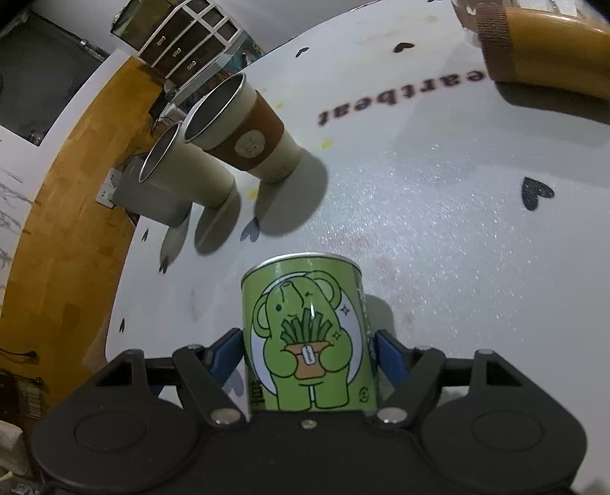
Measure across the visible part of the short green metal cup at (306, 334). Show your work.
True size: about 5.5 cm
Endpoints: (243, 340), (369, 330)
Size in pixels = sqrt((369 - 243)^2 + (340 - 330)^2) = 126 px
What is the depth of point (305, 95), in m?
0.324
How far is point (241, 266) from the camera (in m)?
0.269
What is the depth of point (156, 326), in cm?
34.0
